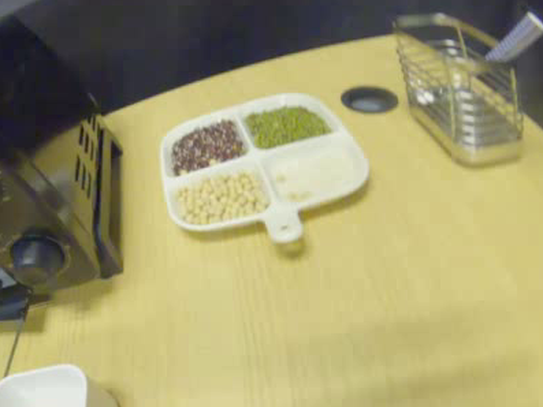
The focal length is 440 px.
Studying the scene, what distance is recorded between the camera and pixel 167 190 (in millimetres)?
379

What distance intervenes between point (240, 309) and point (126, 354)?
3.37 inches

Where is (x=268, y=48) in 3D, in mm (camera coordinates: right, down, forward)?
(25, -257, 615)

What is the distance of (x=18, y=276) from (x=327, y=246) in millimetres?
219

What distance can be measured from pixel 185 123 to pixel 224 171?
12.2cm

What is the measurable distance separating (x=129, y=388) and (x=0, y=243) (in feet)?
0.460

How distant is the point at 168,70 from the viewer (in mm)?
589

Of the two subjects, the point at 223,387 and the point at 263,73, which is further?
the point at 263,73

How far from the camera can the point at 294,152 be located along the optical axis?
1.244 feet

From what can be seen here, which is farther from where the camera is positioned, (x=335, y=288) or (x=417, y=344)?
(x=335, y=288)

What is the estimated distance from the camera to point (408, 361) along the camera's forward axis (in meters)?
0.242

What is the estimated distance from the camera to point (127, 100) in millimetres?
594

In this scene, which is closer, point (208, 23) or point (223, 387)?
point (223, 387)

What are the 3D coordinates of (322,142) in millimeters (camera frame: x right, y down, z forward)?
(48, -61, 382)

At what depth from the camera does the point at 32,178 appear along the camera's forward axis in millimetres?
238

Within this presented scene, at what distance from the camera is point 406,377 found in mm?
235

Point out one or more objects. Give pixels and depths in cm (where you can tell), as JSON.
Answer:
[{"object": "white dish", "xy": [52, 392], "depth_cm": 21.6}, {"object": "wire basket", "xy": [457, 89]}, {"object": "pale wooden counter", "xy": [364, 383], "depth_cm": 23.6}]

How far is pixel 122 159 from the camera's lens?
1.485 feet
